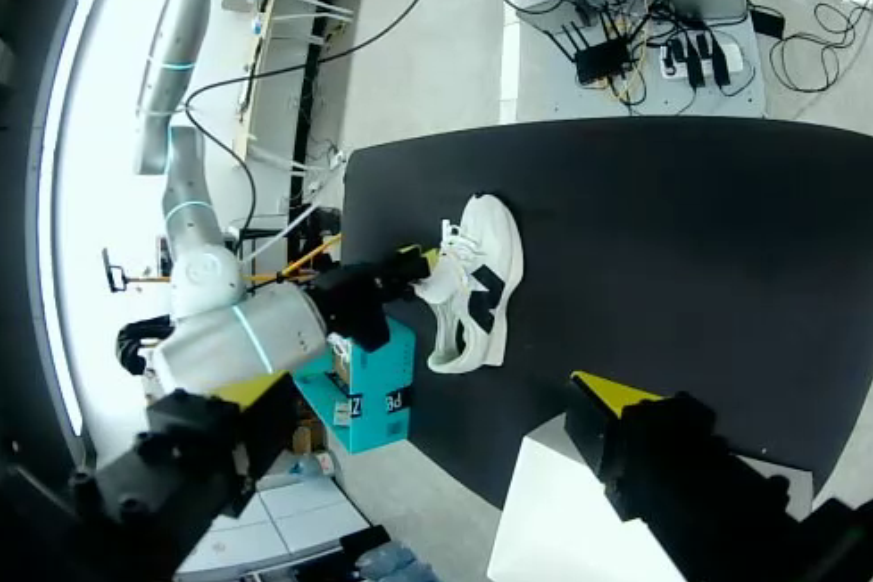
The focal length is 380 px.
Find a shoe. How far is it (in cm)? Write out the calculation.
Location: (475, 277)
Opposite edges: (447, 373), (488, 195)
Span in the image = √((488 − 447)² + (373 − 195)²) = 183 px
Real span ≈ 28.3 cm
Distance from the camera = focal length × real span / span in the image = 380 × 28.3 / 183 = 58.8 cm
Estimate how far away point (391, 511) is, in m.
2.343
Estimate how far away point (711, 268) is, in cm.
34.6
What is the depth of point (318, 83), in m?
3.350
